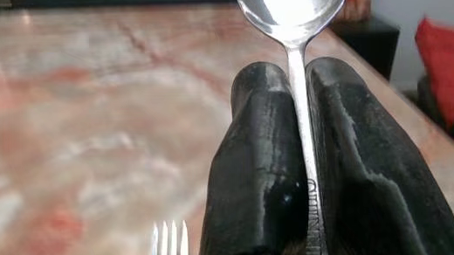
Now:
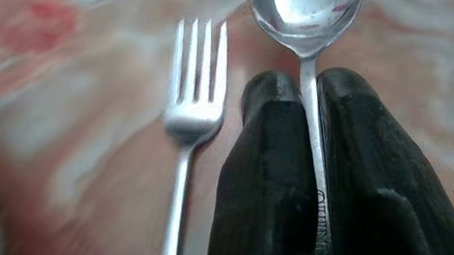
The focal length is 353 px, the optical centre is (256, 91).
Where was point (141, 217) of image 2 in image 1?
out of view
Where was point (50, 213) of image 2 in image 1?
out of view
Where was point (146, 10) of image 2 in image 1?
[132, 214]
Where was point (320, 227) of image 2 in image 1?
on the gripper
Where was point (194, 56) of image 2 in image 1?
[165, 249]
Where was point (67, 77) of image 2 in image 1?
out of view
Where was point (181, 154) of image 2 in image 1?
out of view
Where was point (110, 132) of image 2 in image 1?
out of view
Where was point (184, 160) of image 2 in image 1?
out of view
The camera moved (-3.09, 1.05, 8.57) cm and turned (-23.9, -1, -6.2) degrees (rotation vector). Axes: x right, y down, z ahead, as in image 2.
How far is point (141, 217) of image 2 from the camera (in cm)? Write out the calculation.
Same point in image 1: out of view, so can't triangulate
Depth ≈ 11.3 cm
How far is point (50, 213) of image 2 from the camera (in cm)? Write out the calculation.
Same point in image 1: out of view, so can't triangulate
Depth ≈ 11.2 cm
